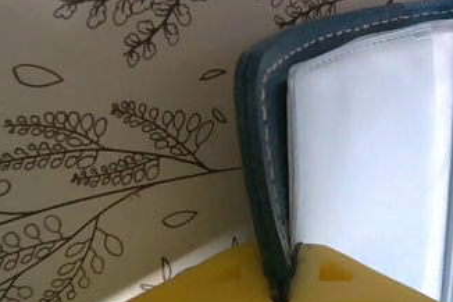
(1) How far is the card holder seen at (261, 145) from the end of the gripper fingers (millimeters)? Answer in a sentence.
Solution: The gap between the jaw tips and the card holder seen at (261, 145) is about 28 mm.
